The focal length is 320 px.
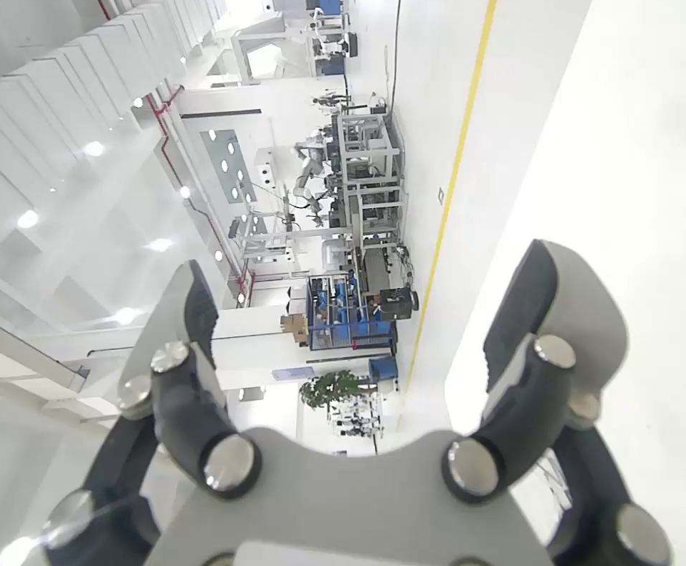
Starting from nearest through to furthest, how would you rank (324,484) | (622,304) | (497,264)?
1. (324,484)
2. (622,304)
3. (497,264)

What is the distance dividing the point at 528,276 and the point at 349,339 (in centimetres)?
583.6

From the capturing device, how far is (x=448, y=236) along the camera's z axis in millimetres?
2711

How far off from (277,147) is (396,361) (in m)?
4.857

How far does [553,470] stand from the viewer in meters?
0.405

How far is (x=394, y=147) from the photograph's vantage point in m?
4.168

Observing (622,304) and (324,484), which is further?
(622,304)

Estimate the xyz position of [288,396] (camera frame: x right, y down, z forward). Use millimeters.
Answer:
(-1191, 2450, 7514)

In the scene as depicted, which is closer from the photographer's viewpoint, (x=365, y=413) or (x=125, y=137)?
(x=125, y=137)

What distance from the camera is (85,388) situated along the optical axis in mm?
4597

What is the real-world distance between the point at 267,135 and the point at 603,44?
22.901 ft

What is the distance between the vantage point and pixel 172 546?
2.26 inches

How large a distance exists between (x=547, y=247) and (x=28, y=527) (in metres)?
6.255

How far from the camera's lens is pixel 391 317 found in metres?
4.482

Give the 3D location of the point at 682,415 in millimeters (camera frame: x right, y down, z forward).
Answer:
(235, 89, 226)

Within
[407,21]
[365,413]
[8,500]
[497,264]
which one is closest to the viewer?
[497,264]

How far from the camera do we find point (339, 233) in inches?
188.92

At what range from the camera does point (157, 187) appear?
5758 millimetres

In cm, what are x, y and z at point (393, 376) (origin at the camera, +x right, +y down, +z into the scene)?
(90.7, 160.6, 587.8)

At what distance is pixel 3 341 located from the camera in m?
3.600

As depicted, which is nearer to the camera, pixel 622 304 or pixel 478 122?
pixel 622 304

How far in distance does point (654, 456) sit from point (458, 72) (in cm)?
249.0

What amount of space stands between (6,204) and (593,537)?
4.228m
